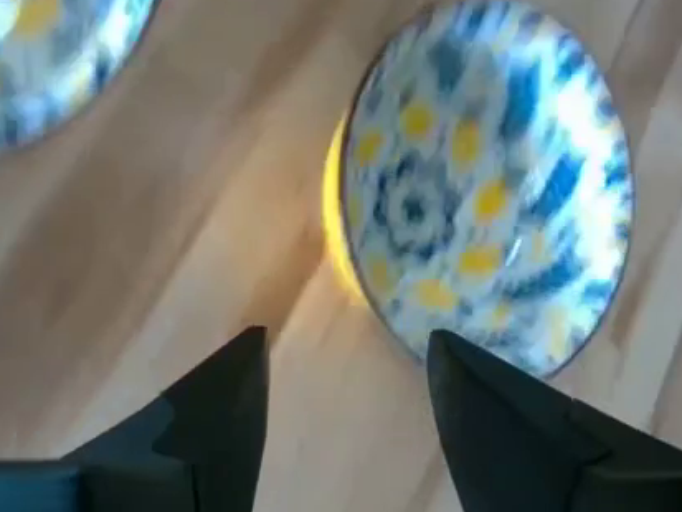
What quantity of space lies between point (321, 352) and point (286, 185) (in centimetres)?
6.2

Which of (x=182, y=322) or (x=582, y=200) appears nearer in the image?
(x=182, y=322)

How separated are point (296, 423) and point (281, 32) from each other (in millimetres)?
139

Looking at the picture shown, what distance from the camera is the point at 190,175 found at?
171 mm

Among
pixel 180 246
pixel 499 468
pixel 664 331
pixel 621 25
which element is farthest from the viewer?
pixel 664 331

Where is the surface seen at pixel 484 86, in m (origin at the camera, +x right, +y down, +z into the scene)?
(0.051, -0.061, 0.197)

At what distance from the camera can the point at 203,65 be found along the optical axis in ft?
0.57

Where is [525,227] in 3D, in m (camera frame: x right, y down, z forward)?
(0.070, -0.011, 0.209)

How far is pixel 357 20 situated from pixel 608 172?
10.8 cm

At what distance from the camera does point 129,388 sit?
0.16m

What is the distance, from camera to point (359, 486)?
0.670ft

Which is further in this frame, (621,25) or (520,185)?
(621,25)

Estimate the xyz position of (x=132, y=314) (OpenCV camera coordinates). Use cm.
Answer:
(-6.5, 1.8, 16.2)

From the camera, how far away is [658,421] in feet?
0.99

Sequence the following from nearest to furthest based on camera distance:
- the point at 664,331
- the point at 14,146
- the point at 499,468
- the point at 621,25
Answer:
1. the point at 499,468
2. the point at 14,146
3. the point at 621,25
4. the point at 664,331

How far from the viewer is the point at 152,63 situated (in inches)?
6.50

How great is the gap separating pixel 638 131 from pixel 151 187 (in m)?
0.25

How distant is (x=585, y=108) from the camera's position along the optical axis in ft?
0.64

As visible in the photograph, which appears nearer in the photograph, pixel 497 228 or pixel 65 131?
pixel 65 131

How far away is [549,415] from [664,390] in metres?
0.29

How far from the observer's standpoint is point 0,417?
5.66 inches

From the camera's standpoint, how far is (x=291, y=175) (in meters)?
0.19

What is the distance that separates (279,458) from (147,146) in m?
0.12
